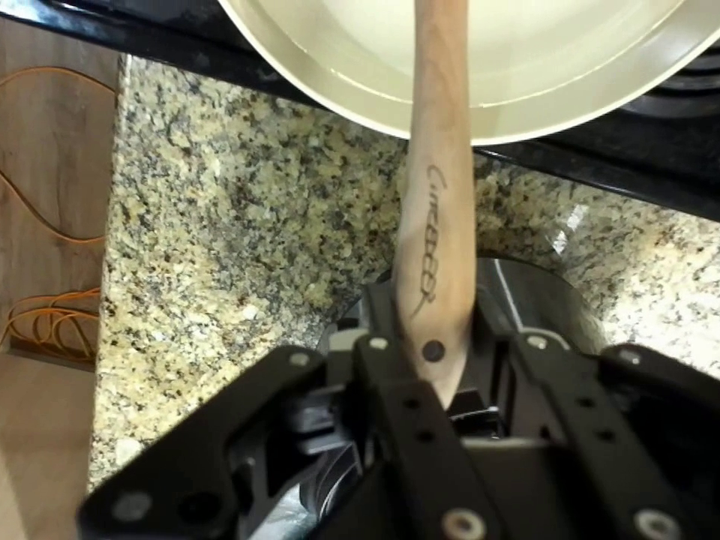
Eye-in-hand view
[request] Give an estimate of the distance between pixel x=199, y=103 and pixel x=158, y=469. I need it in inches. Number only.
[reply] 14.0
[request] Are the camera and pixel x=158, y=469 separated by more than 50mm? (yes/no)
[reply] Yes.
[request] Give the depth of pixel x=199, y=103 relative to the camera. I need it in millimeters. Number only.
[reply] 396
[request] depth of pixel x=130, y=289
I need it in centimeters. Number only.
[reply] 48.3
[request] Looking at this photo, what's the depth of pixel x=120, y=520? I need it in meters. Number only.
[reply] 0.076
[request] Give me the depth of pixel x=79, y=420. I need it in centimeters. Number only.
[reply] 143.3
